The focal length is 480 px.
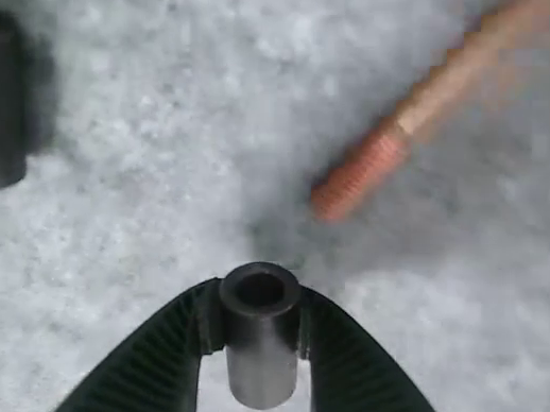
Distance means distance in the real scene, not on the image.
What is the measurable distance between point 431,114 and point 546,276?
0.061m

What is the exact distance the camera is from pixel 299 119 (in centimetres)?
10.7

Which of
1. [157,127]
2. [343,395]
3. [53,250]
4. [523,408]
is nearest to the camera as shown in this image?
[343,395]

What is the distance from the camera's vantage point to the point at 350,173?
0.375 feet

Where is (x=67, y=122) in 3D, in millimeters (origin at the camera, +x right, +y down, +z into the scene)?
(-47, -19, 110)

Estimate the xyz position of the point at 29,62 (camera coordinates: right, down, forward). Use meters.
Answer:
(-0.053, -0.031, 0.105)

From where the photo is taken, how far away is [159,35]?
0.098 m

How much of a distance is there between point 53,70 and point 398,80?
73 mm

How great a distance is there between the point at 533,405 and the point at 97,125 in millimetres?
163

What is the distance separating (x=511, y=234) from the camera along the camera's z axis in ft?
0.404

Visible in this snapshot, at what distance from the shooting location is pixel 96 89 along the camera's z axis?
0.347 ft

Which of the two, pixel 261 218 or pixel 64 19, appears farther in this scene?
pixel 261 218

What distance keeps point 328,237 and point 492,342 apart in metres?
0.065

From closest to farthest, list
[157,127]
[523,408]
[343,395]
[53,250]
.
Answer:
[343,395]
[157,127]
[53,250]
[523,408]

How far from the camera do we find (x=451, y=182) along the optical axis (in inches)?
4.54

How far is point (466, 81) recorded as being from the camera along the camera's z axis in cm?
10.1

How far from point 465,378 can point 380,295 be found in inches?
1.88

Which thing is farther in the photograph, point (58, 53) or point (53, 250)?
point (53, 250)

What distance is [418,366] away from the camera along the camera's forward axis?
15.5cm

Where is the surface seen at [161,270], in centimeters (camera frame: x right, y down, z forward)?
(-3.2, 1.8, 13.5)

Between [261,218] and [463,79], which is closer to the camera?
[463,79]

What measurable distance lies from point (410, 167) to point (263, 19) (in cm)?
4.7

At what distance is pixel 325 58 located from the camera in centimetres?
9.9
